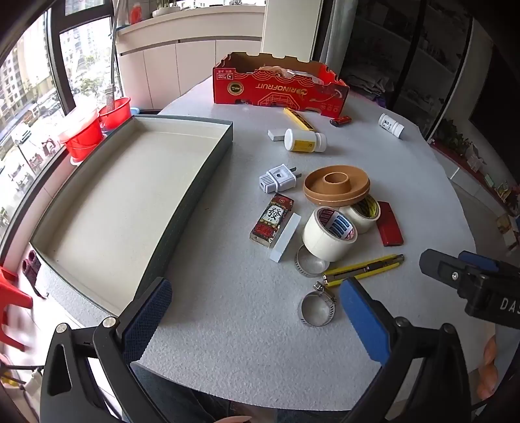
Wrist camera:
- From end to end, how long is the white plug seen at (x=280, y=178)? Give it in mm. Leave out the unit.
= 46
